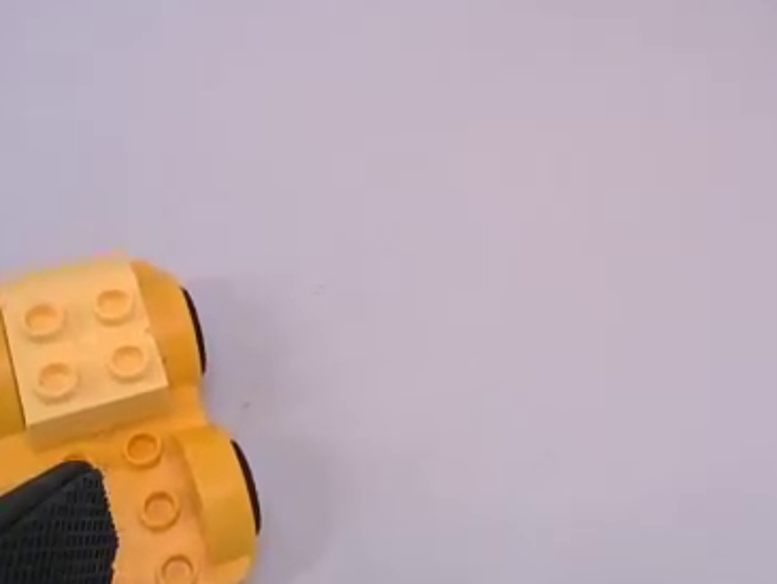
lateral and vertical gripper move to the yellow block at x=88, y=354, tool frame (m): left 0.102 / down 0.049
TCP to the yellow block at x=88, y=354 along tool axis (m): 0.094
